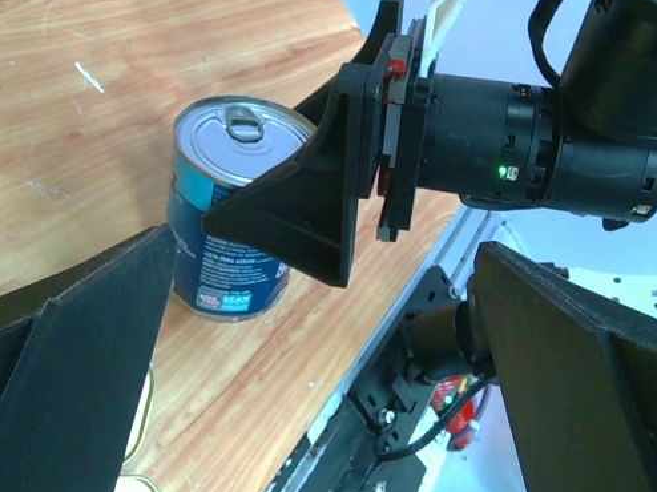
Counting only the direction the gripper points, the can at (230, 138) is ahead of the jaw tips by 10.9 cm.
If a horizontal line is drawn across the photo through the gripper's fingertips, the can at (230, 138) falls above it.
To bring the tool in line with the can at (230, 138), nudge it left.
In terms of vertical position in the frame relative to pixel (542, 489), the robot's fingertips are further up.
